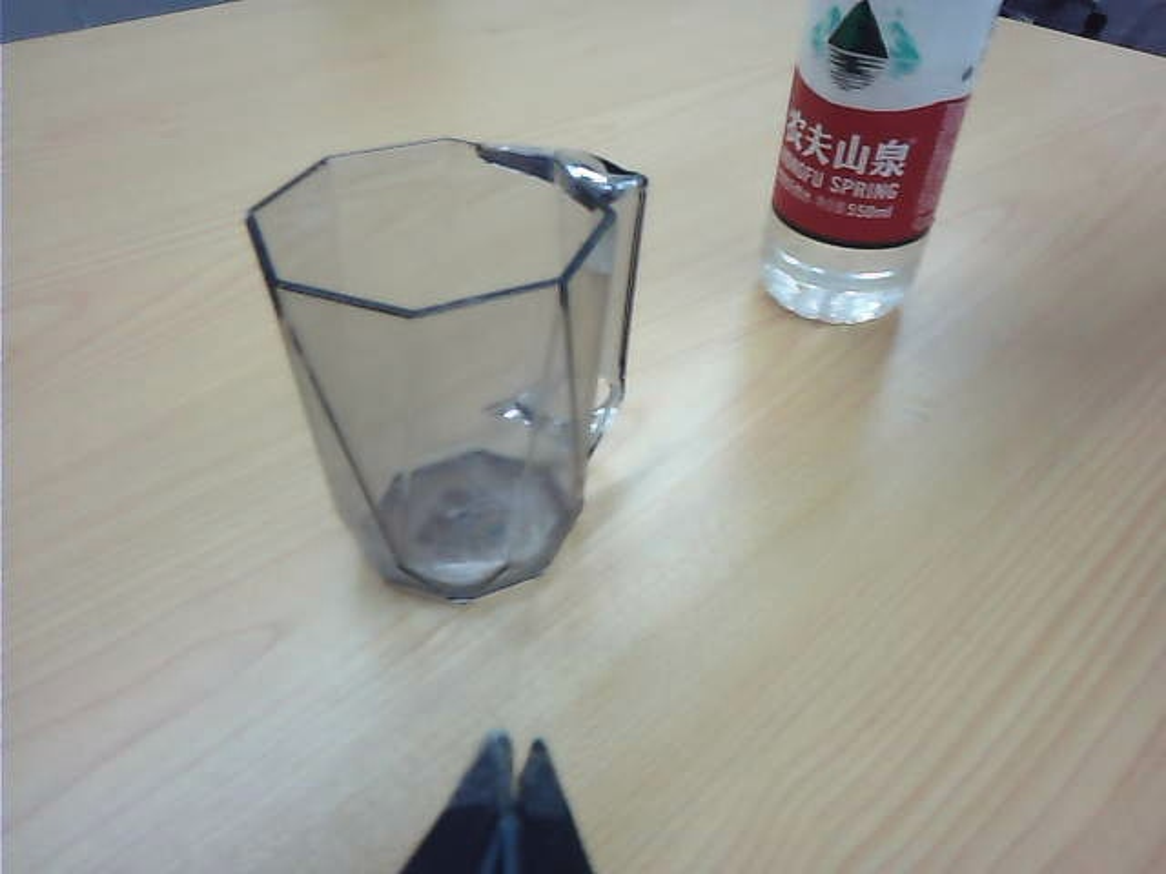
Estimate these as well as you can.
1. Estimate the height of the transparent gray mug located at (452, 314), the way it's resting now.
0.103 meters
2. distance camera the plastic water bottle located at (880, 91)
0.281 meters
